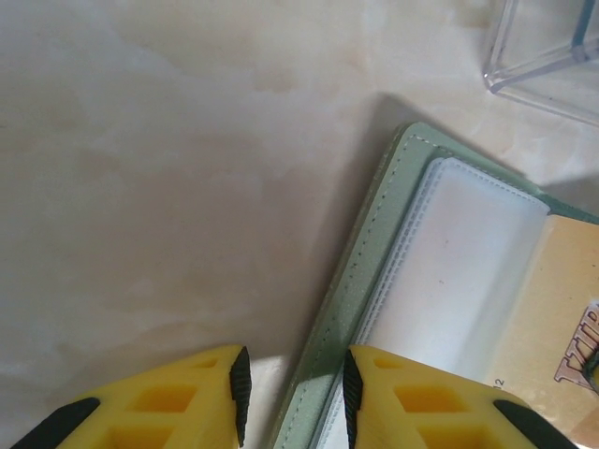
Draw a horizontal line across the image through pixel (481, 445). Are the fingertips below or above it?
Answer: above
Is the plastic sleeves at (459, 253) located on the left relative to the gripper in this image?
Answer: no
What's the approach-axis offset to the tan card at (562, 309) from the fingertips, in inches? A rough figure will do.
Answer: 1 inch
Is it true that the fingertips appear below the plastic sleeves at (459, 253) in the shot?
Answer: yes
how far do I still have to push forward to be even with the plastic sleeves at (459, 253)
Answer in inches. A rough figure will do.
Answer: 1 inch
